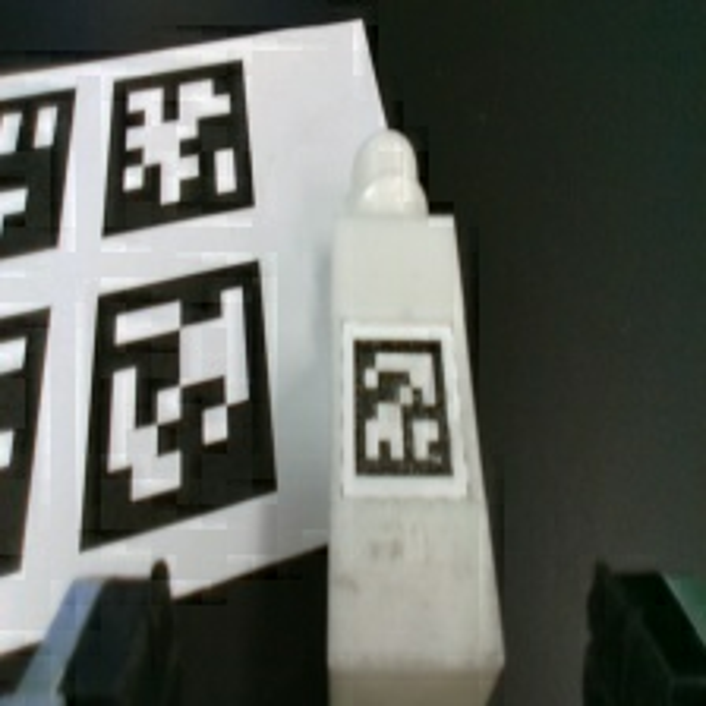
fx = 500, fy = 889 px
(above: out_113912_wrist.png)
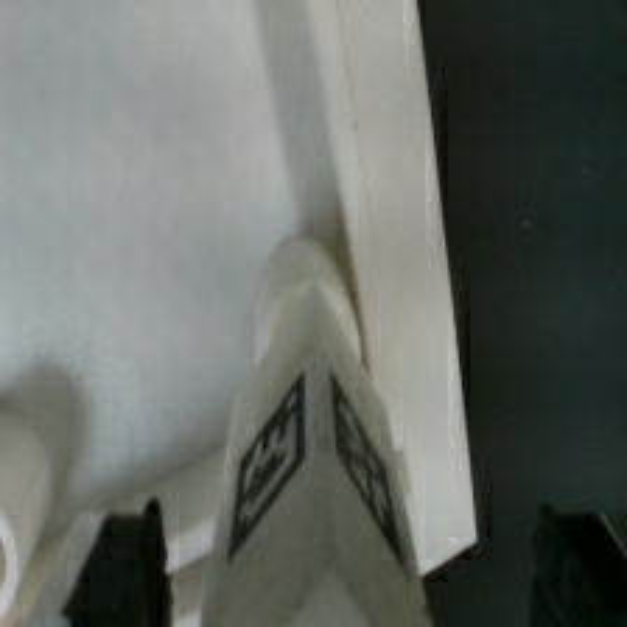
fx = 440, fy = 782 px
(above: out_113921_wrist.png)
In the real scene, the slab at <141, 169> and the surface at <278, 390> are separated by 8.1 centimeters, point to point.
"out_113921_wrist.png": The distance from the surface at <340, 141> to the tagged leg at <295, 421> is 5.1 centimeters.
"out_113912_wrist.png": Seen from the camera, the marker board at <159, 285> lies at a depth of 15.2 centimeters.
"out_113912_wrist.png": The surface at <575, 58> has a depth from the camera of 20.5 centimeters.
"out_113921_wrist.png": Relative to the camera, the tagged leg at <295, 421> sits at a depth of 9.0 centimeters.
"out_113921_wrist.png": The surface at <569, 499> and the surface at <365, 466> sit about 14.3 centimeters from each other.
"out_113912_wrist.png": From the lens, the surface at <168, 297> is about 15.1 centimeters away.
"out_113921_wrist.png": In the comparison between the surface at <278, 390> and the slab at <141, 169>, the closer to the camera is the surface at <278, 390>.
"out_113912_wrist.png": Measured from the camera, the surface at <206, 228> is 16.2 centimeters away.
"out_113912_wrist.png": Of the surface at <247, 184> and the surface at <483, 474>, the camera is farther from the surface at <247, 184>.
